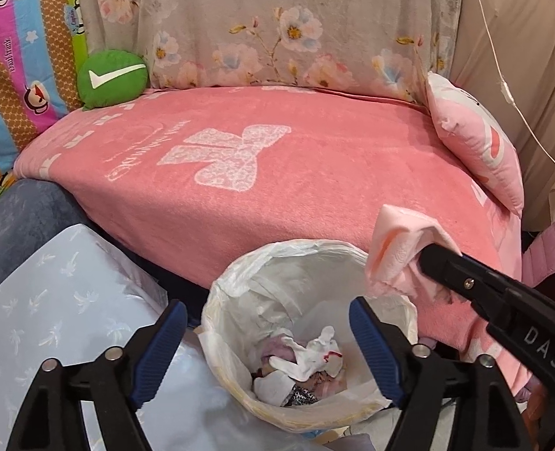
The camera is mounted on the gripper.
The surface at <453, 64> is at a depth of 21.9 inches.
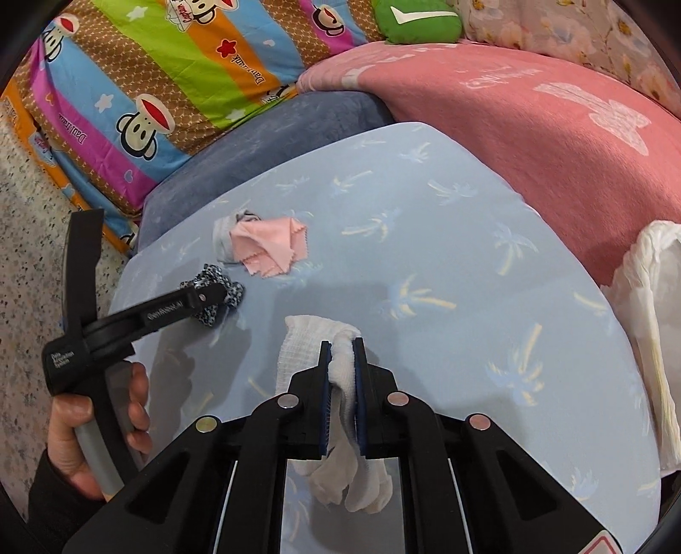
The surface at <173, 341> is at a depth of 9.7 inches.
